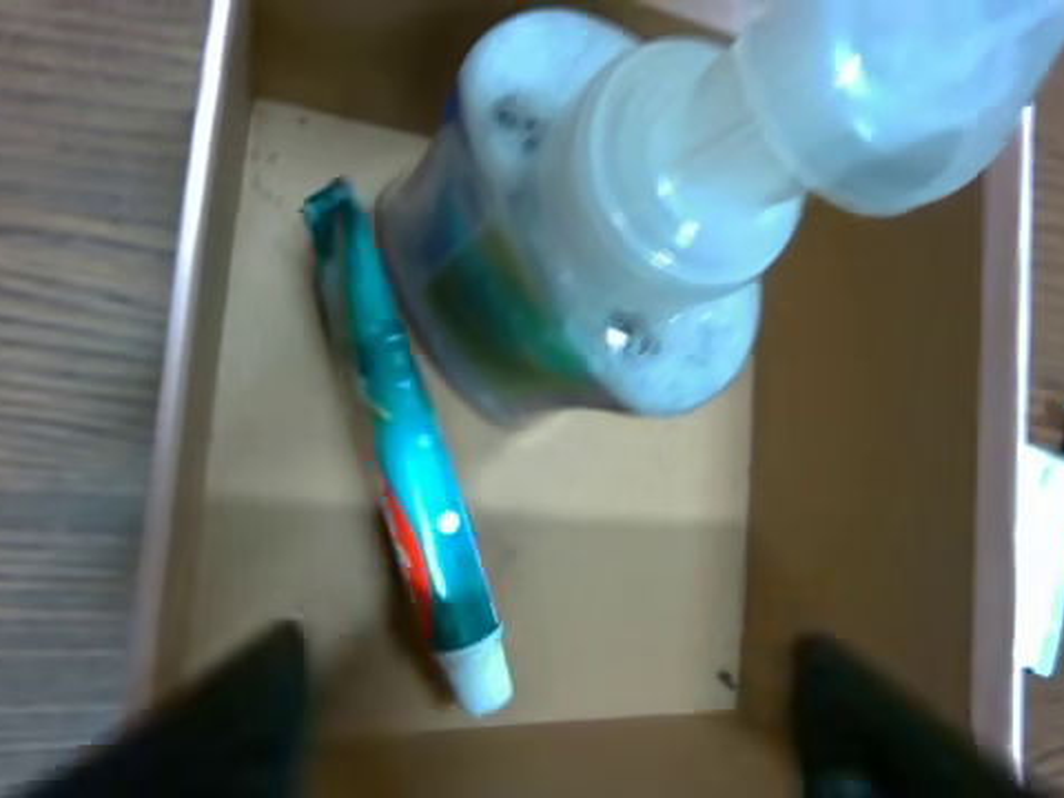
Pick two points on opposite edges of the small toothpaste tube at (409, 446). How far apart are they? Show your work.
Actual size ~ 1.8 cm
Edge pixels: (371, 459), (441, 437)
Apparent size = sqrt((441 - 371)**2 + (459 - 437)**2) = 73 px
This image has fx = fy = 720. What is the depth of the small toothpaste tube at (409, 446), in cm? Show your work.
Depth = focal length * actual size / apparent size = 720 * 1.8 / 73 = 17.8 cm
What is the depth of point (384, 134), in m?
0.221
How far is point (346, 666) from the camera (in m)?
0.208
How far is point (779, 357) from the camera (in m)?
0.259
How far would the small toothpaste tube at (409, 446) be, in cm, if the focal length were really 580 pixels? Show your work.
Depth = focal length * actual size / apparent size = 580 * 1.8 / 73 = 14.3 cm
